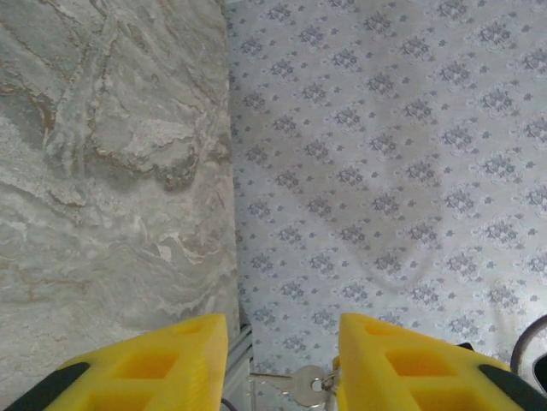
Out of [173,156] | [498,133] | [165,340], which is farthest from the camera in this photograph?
[498,133]

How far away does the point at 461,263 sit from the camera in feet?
1.957

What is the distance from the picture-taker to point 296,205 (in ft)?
2.216

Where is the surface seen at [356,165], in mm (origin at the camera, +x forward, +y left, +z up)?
(640, -162, 76)

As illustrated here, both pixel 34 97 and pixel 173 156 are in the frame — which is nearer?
pixel 34 97

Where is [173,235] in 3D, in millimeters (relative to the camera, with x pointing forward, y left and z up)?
(477, 141, -42)

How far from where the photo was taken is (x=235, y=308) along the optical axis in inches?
26.39

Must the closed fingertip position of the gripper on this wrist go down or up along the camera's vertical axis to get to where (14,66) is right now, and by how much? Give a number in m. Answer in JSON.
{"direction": "up", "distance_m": 0.150}

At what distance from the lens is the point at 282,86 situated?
2.228 ft

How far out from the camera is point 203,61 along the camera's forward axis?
57.7 cm

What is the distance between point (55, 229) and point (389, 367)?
1.080 feet

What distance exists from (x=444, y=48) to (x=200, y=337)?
683mm

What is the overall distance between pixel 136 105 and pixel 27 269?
22.6 cm

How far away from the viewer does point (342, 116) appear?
646mm

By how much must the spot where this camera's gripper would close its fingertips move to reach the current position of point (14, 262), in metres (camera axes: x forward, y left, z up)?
(0.177, 0.212, -0.012)

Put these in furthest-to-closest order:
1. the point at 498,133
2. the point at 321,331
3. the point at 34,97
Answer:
1. the point at 321,331
2. the point at 498,133
3. the point at 34,97

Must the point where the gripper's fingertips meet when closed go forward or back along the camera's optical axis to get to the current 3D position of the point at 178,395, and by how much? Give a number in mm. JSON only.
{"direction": "back", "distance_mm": 38}

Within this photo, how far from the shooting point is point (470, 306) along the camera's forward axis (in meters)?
0.594

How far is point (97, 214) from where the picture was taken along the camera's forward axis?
353 mm

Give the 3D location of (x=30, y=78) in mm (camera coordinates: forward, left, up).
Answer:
(288, 210, 110)

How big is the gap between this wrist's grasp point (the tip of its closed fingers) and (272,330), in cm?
64.6

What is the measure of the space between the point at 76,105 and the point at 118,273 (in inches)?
7.23

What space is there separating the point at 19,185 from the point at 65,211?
0.048 m

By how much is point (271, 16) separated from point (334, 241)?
474 millimetres

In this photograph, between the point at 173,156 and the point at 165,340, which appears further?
the point at 173,156

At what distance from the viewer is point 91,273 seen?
342 millimetres

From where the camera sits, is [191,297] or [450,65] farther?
[450,65]
